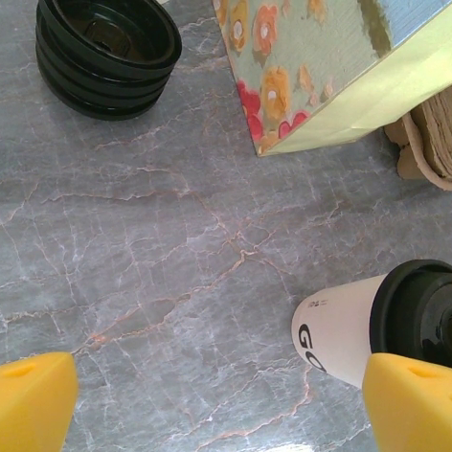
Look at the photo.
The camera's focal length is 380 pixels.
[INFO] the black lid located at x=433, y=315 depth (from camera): 19cm
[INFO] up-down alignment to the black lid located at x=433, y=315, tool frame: Down: 5cm
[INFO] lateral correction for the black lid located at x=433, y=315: Right: 11cm
